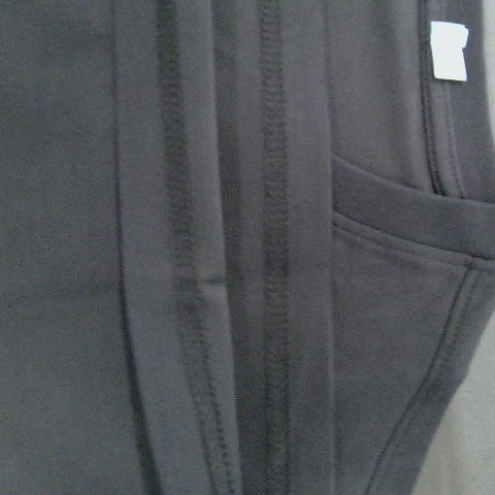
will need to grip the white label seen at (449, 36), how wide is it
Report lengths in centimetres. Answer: 1.1 centimetres
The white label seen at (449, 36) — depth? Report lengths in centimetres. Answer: 16.4 centimetres
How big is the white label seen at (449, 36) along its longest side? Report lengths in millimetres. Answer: 20 millimetres
